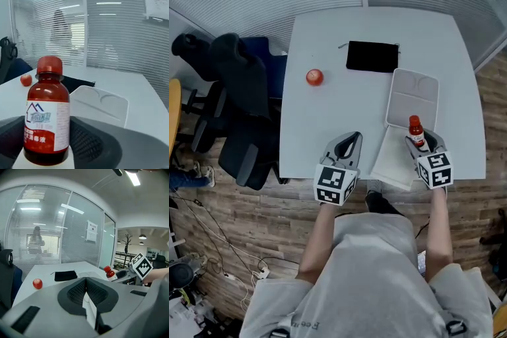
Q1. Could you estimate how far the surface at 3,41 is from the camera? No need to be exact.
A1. 0.81 meters

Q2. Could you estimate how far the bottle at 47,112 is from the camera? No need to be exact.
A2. 0.08 meters

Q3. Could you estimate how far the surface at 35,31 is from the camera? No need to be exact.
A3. 0.82 meters

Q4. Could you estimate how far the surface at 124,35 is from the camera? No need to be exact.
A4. 0.72 meters

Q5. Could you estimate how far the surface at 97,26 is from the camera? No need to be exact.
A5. 0.73 meters

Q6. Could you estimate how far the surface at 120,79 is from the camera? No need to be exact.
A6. 0.69 meters

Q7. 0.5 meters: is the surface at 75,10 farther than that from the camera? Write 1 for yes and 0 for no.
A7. 1

